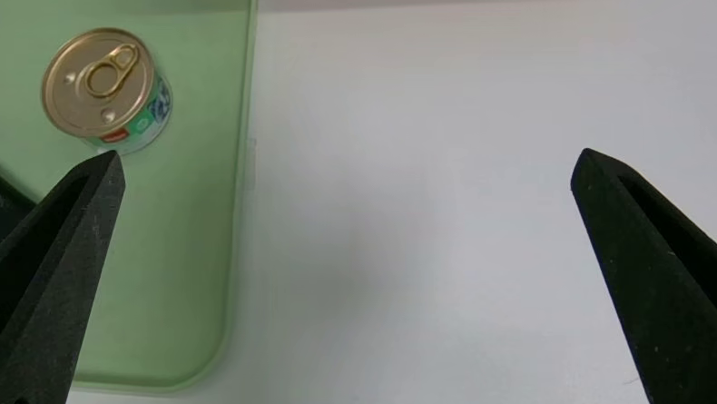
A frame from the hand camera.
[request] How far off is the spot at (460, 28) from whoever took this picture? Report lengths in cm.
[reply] 34.7 cm
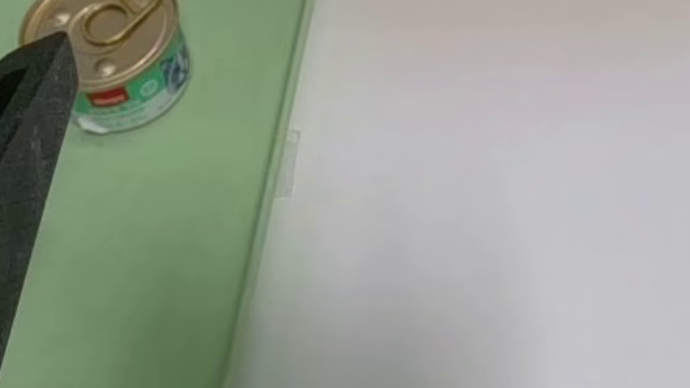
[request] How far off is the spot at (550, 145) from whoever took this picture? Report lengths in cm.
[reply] 33.7 cm
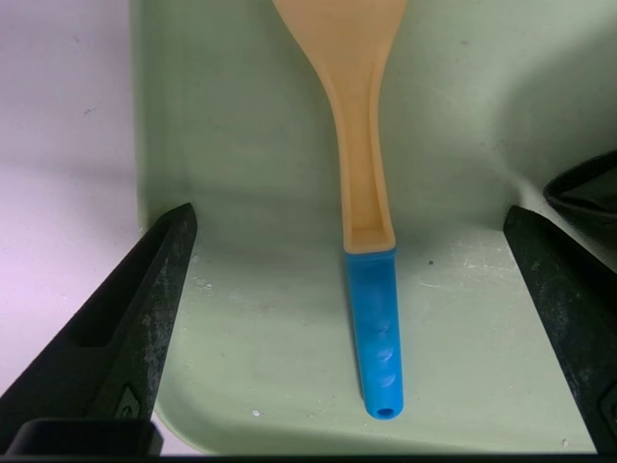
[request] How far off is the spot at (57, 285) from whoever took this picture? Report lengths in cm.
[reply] 14.2 cm
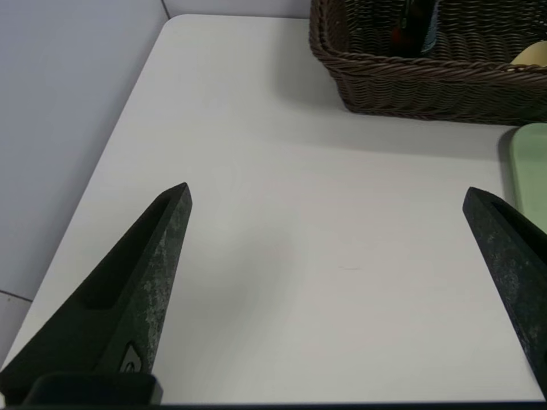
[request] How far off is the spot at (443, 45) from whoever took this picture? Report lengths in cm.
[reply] 42.5 cm
